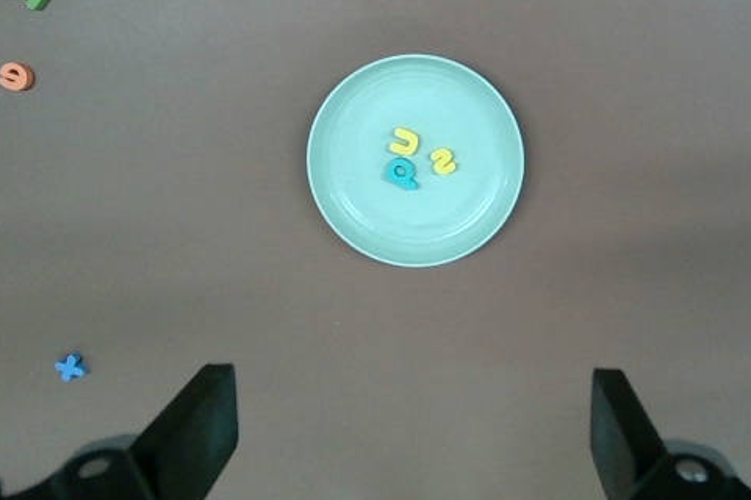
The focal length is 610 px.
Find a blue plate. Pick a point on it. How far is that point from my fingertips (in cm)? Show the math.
Where the fingertips would meet: pixel (419, 382), depth ≈ 16.4 cm
Blue plate: pixel (412, 210), depth ≈ 58.1 cm
Forward = object depth − fingertip depth = 58.1 − 16.4 = 41.7 cm
Right of the fingertips ≈ -3.4 cm
Down from the fingertips ≈ -1.3 cm
Total distance = √(forward² + right² + down²) = √(41.7² + (-3.4)² + (-1.3)²) = 41.9 cm
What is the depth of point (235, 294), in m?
0.606
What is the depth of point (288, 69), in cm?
56.4
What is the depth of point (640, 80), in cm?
56.5
